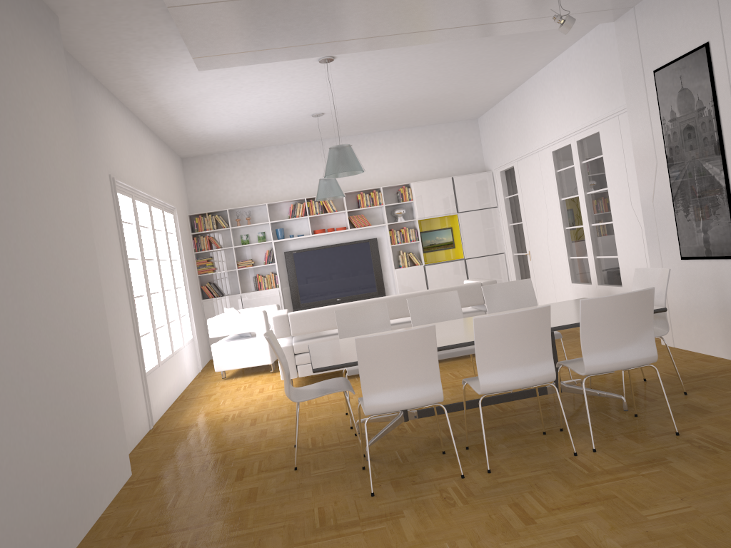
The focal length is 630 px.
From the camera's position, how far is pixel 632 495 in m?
3.15

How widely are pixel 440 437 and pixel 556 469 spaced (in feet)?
2.64

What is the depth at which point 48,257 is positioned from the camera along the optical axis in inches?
151

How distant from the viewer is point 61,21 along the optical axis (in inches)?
191

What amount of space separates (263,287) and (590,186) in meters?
5.60

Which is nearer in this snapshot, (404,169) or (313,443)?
(313,443)

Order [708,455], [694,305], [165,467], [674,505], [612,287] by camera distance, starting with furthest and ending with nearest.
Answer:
[612,287]
[694,305]
[165,467]
[708,455]
[674,505]

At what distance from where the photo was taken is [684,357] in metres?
5.78

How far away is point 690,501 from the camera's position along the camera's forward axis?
2994mm

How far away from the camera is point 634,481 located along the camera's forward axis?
3.31m

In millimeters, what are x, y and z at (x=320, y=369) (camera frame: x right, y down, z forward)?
(-286, 686, 3998)

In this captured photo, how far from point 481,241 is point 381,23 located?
20.8 feet

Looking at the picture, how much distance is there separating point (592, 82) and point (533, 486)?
5416 millimetres

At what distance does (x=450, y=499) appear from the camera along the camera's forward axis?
344 cm

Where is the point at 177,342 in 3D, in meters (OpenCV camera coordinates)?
(-2.50, 1.09, 8.42)

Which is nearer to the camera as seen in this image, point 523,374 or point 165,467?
point 523,374

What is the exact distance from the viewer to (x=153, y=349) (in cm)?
697

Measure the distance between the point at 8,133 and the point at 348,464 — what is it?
2904mm

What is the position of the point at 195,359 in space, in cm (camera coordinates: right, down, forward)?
(-250, 145, 928)

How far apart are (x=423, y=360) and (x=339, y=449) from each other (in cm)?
135

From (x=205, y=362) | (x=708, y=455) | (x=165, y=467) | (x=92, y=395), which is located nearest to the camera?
(x=708, y=455)

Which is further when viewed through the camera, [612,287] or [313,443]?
[612,287]

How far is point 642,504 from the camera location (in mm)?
3033
